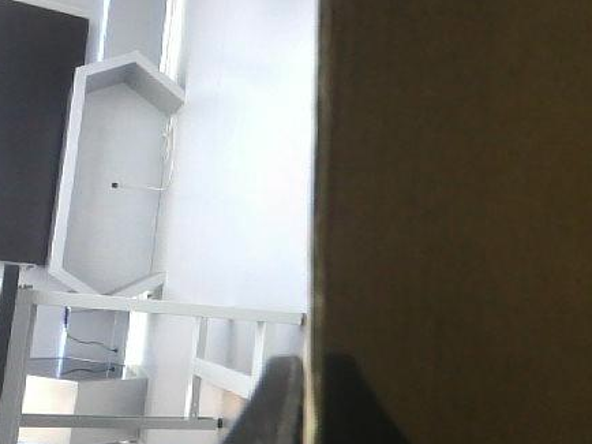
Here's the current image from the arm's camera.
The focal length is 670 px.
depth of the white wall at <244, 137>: 3.7 m
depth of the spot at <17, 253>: 5.3 m
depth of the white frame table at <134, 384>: 5.2 m
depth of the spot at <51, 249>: 5.3 m
